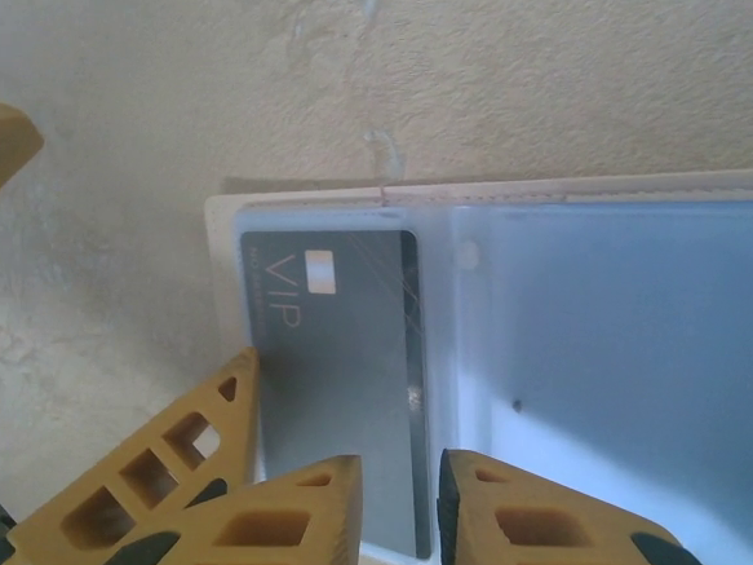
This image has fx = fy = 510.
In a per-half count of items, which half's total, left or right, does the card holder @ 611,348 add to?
right

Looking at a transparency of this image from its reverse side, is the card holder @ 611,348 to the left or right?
left

